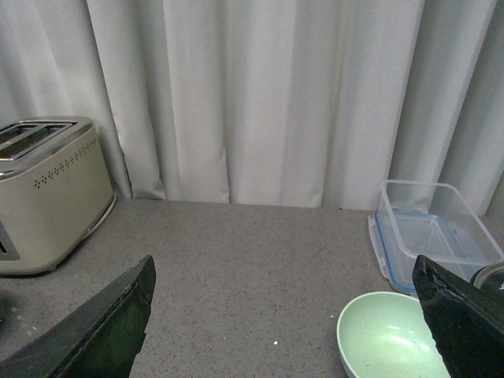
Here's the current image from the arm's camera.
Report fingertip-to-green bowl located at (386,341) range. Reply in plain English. Close to 35.3 cm.
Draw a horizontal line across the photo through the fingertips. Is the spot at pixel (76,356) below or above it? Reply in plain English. In the photo, the spot at pixel (76,356) is below the fingertips.
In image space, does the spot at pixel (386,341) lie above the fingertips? No.
